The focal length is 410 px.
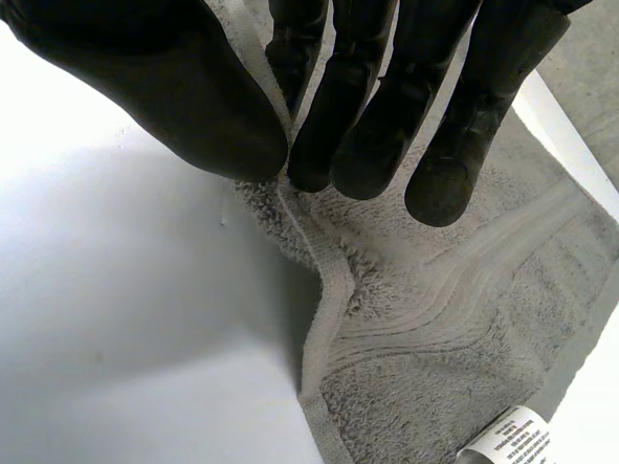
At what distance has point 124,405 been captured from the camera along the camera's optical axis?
108 mm

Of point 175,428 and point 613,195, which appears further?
point 613,195

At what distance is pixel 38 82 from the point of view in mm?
138

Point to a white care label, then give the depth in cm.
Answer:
[514, 437], 16.8 cm

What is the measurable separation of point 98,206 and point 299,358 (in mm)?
82

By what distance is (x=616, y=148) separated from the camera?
572 mm

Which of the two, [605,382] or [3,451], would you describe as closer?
[3,451]

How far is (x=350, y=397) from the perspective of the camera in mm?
152

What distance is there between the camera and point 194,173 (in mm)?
153

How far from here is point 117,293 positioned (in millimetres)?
119

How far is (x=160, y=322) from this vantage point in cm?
12.2

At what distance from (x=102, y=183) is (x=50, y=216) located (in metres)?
0.019

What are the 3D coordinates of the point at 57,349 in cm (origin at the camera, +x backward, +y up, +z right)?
(-10.5, -3.0, -6.5)

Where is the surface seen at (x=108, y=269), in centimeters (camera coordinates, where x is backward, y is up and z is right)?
(-12.1, -1.1, -5.9)

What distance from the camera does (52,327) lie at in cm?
10.7

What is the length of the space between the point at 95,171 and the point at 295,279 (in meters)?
0.078

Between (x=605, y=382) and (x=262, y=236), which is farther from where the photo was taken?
(x=605, y=382)

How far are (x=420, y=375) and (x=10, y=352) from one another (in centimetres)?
14.3
